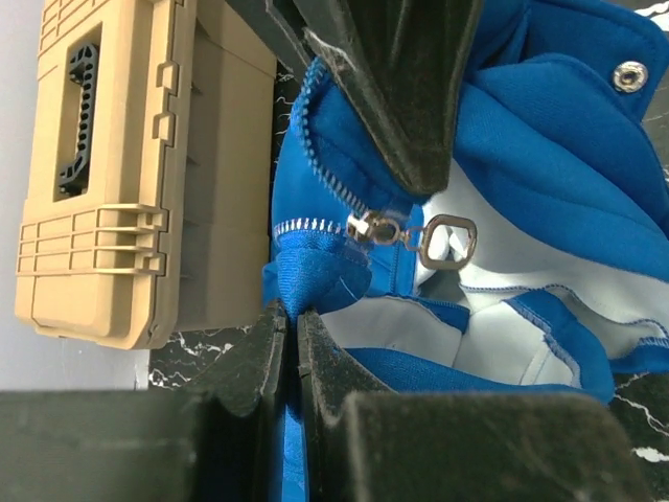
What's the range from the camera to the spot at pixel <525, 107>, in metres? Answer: Maybe 0.144 m.
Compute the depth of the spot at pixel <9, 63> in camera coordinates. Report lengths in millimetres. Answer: Estimated at 556 mm.
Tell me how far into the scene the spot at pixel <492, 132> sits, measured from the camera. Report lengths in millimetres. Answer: About 137 mm.
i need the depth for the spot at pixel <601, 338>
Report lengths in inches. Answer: The depth is 11.8 in.
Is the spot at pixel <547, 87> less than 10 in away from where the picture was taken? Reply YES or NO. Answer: YES
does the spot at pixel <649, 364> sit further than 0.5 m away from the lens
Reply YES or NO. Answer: NO
